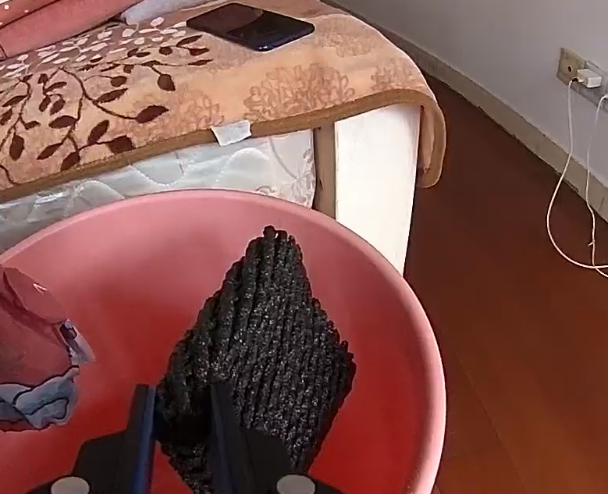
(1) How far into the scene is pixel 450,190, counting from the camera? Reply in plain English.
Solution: The distance between the lens and pixel 450,190 is 43.5 inches.
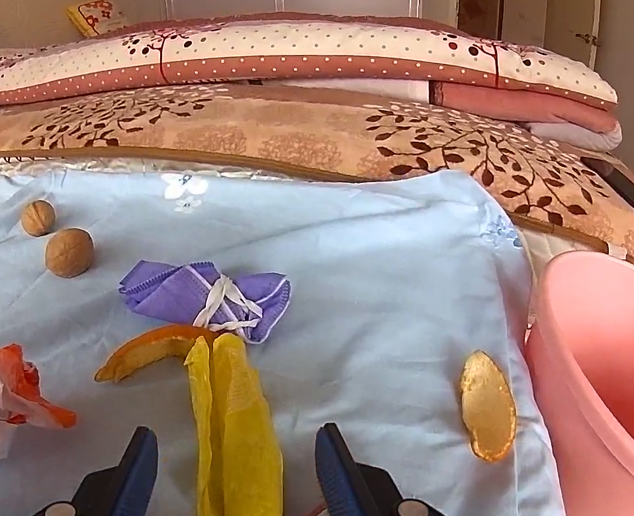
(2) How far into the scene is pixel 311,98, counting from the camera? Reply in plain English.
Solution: The distance between the lens and pixel 311,98 is 25.1 inches.
